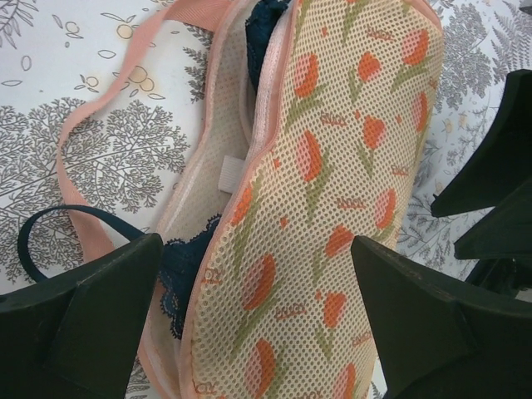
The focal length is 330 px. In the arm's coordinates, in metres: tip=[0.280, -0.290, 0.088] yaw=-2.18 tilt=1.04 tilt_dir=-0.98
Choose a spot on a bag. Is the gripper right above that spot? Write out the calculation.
Bag: pixel (276, 326)
Going straight down, the gripper lands at: (242, 240)
Gap right in the picture ~ 0.027 m
Gap up in the picture ~ -0.049 m
Picture right, in the arm's axes = (cos(yaw), sin(yaw)) = (cos(-2.18), sin(-2.18)) = (-0.572, -0.820)
Picture up, in the arm's axes = (-sin(yaw), cos(yaw)) = (0.820, -0.572)
Move = gap right * picture right + gap up * picture up = 0.027 * (-0.572, -0.820) + (-0.049) * (0.820, -0.572) = (-0.056, 0.006) m
Target = tip + move = (0.280, -0.290) + (-0.056, 0.006) = (0.224, -0.284) m
Length of the move = sqrt((-0.056)**2 + 0.006**2) = 0.056 m
Lined up (within 0.02 m)? 0.056 >= 0.02, so no
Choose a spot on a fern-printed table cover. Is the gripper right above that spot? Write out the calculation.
Fern-printed table cover: pixel (61, 49)
Going straight down, the gripper lands at: (242, 240)
Gap right in the picture ~ -0.080 m
Gap up in the picture ~ 0.098 m
Picture right, in the arm's axes = (cos(yaw), sin(yaw)) = (cos(-2.18), sin(-2.18)) = (-0.572, -0.820)
Picture up, in the arm's axes = (-sin(yaw), cos(yaw)) = (0.820, -0.572)
Move = gap right * picture right + gap up * picture up = -0.080 * (-0.572, -0.820) + 0.098 * (0.820, -0.572) = (0.126, 0.010) m
Target = tip + move = (0.280, -0.290) + (0.126, 0.010) = (0.406, -0.280) m
Length of the move = sqrt(0.126**2 + 0.010**2) = 0.126 m
Lined up (within 0.02 m)? 0.126 >= 0.02, so no
